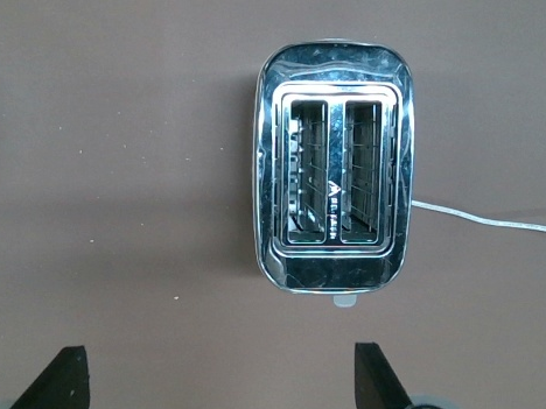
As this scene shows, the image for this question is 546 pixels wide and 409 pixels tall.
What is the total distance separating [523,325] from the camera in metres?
0.668

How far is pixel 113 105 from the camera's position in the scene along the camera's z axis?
585 millimetres

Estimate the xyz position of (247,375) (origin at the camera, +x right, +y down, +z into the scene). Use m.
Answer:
(-0.037, 0.246, 0.655)

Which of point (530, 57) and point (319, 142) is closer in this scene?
point (319, 142)

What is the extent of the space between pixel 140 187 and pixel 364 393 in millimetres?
511

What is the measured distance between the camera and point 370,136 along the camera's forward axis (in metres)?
0.484

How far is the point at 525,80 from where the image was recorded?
24.19 inches

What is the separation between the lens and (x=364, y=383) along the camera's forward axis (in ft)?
0.470

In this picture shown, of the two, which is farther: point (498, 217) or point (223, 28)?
point (498, 217)

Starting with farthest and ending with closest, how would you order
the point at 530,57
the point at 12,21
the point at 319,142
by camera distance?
the point at 530,57 → the point at 12,21 → the point at 319,142

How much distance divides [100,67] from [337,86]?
1.090ft

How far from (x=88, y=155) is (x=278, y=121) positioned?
301 mm

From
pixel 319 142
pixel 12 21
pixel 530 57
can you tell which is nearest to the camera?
pixel 319 142

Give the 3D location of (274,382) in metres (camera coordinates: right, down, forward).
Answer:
(0.002, 0.257, 0.659)

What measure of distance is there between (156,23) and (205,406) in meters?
0.538

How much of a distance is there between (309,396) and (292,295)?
6.13 inches

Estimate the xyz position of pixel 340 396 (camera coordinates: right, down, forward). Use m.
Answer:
(0.096, 0.279, 0.668)

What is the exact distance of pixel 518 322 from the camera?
0.666 m

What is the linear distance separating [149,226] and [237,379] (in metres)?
0.254

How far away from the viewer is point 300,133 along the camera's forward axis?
535 millimetres

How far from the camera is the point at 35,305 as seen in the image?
0.618m

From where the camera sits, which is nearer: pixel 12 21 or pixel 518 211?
pixel 12 21

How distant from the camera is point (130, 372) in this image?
25.34 inches
